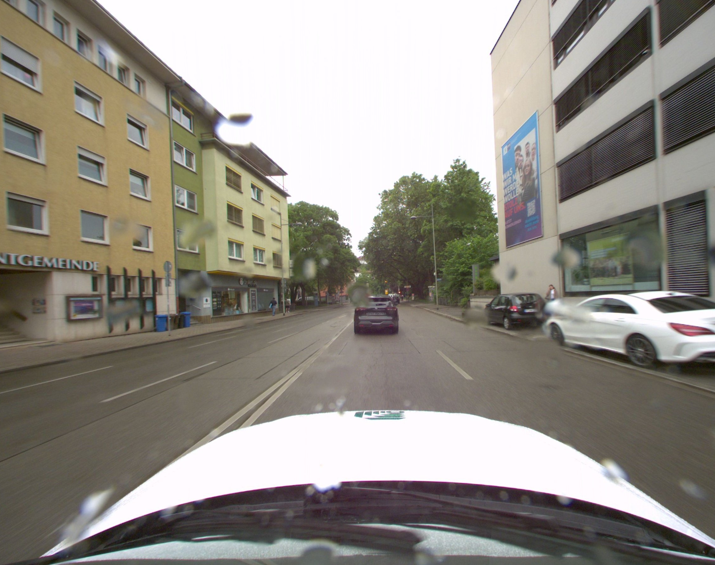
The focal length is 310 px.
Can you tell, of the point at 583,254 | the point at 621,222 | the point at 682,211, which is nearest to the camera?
the point at 682,211

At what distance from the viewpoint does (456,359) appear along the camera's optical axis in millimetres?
6833

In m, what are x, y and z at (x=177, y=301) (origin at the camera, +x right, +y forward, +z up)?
(-11.34, 20.14, -1.23)

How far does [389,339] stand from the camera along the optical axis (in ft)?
35.0

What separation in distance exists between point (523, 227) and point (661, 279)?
29.2ft

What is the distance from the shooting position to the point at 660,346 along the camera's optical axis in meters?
5.13

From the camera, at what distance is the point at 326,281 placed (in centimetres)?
6773

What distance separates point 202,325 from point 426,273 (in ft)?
163

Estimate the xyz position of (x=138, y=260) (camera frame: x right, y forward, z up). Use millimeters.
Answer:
(-12012, 17683, 1160)

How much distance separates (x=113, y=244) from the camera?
16373mm

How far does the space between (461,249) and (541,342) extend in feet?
79.9

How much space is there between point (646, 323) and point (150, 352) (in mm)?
13814

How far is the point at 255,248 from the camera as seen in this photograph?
2841 cm

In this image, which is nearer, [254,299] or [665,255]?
[665,255]

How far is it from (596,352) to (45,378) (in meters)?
13.1

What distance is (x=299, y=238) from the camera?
152 ft

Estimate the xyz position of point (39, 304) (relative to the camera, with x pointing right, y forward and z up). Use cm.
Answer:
(-1377, 1416, -99)

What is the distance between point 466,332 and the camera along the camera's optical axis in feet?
38.9

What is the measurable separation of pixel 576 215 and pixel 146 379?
16690 mm

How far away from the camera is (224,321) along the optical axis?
2444 centimetres

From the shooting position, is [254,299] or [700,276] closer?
[700,276]

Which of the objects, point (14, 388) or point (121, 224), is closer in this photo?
point (14, 388)

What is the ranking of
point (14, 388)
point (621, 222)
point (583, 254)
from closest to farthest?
point (14, 388), point (621, 222), point (583, 254)
